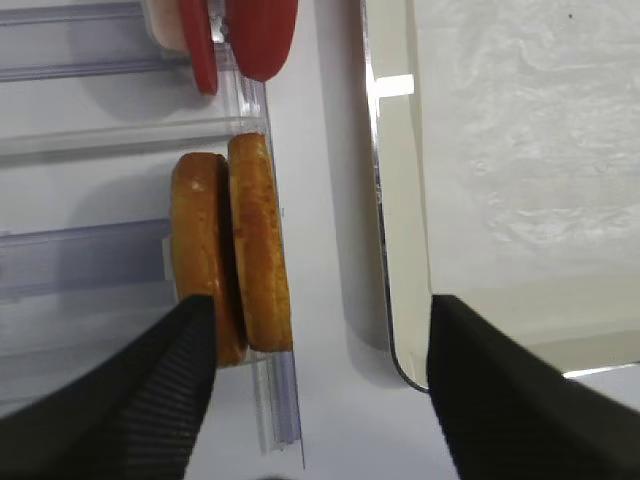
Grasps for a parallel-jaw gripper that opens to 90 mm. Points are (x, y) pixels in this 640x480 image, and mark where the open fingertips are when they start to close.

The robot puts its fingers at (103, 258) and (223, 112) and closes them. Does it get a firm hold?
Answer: No

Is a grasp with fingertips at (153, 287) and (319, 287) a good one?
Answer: Yes

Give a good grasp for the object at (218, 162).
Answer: [[155, 261], [308, 238]]

